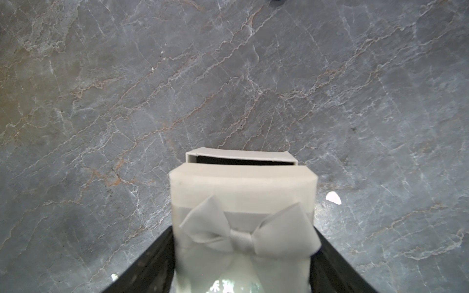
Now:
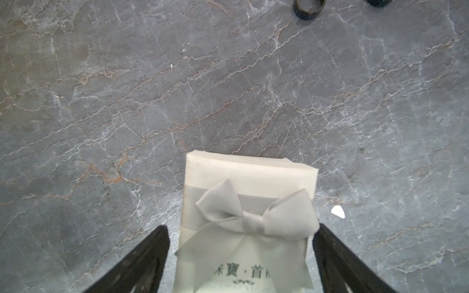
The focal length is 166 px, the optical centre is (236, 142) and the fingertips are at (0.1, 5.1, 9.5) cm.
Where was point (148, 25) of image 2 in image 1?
[127, 34]
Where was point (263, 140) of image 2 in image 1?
[247, 130]
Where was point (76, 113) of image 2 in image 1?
[77, 125]
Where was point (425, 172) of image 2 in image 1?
[432, 147]
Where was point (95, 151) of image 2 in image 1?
[96, 157]
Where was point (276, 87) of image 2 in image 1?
[254, 75]
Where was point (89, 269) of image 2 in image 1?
[103, 265]
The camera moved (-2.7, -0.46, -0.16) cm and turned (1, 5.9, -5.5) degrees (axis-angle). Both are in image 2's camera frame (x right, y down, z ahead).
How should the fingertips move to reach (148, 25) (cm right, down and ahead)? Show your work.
Match in image 1: (127, 34)
Lens distortion: small
With the camera's turn undone = (127, 34) rotated by (-1, -5.9, 5.5) degrees = (114, 19)
Shift in x = 114 - 148 = -34 px
Pixels from centre = 114 - 236 = -122 px
Depth = (focal length * move right - pixels from centre * move ahead) / shift = (166 * (-2.7) - (-122) * (-0.16)) / (-34) = (-448.2 - 19.52) / (-34) = -467.72 / (-34) = 13.8 cm
Right of the camera: about -7.4 cm
Down from the camera: about -9.1 cm
From the fingertips = (right, down, depth) - fingertips = (-7.4, -9.1, 13.8) - (0.1, 5.1, 9.5) = (-7.5, -14.2, 4.3) cm
Would closing now pinch that exact spot? no
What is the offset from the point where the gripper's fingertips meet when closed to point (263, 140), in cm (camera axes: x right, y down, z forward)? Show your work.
Match in image 1: (247, 130)
Lens distortion: small
With the camera's turn undone = (247, 130) rotated by (-1, -5.9, 5.5) degrees = (231, 133)
Shift in x = 231 - 263 = -32 px
Pixels from centre = 231 - 236 = -5 px
Depth = (focal length * move right - pixels from centre * move ahead) / shift = (166 * (-2.7) - (-5) * (-0.16)) / (-32) = (-448.2 - 0.8) / (-32) = -449 / (-32) = 14.0 cm
Right of the camera = (x - centre x) * depth / focal length = (263 - 236) * 14.0 / 166 = 2.3 cm
Down from the camera = (y - centre y) * depth / focal length = (140 - 142) * 14.0 / 166 = -0.2 cm
From the fingertips = (right, down, depth) - fingertips = (2.3, -0.2, 14.0) - (0.1, 5.1, 9.5) = (2.2, -5.3, 4.5) cm
Would closing now pinch that exact spot? no
